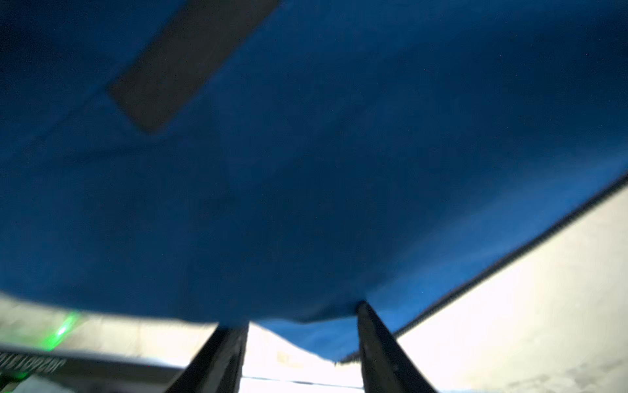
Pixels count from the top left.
range to the spot at 479,314 (millimetres): 128
the spot at 136,370 range from camera (millimetres): 146
estimated 3D distance, the spot at 43,364 to the spot at 520,335 (millimetres): 299
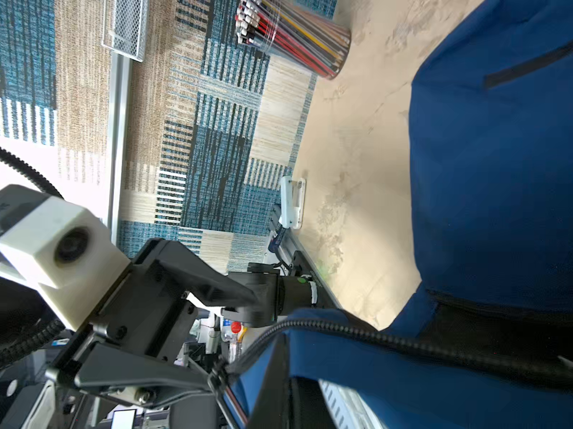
range to the spot at 268,225 (millimetres): 723
the spot at 410,74 range from camera (millimetres): 289
estimated 3D distance, the spot at 138,139 to the spot at 38,286 (millimetres): 510
